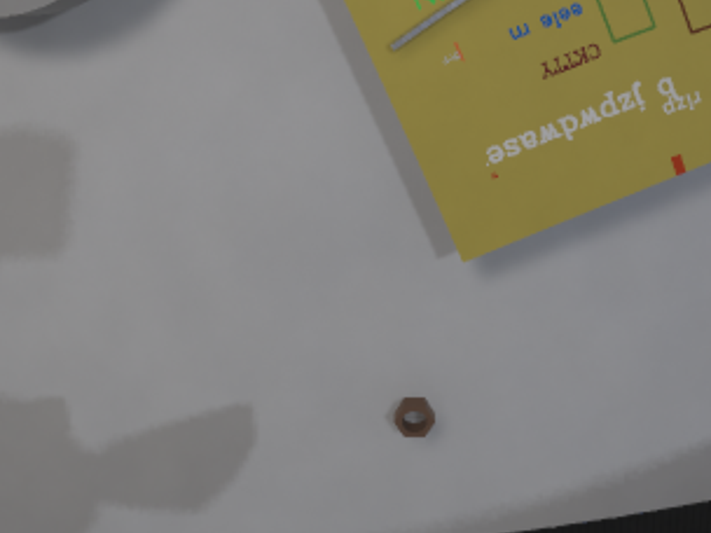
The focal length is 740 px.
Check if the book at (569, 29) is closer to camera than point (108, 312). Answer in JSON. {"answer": true}
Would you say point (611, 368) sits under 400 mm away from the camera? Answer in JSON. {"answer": true}
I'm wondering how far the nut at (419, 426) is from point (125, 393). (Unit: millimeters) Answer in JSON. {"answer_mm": 112}
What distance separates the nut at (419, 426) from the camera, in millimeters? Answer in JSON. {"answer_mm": 262}
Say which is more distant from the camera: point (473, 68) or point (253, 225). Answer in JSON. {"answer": "point (253, 225)"}
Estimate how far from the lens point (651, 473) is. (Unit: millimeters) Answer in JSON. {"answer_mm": 267}
